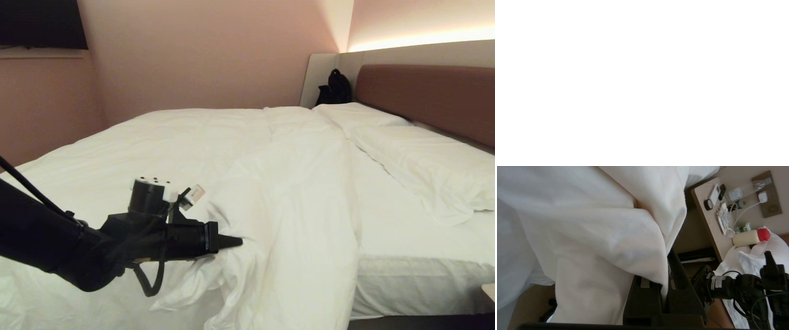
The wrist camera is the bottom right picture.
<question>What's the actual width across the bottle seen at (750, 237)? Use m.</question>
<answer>0.078 meters</answer>
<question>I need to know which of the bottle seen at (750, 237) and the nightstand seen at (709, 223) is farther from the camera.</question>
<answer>the bottle</answer>
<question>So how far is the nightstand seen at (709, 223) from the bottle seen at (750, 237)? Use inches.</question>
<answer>11.8 inches</answer>
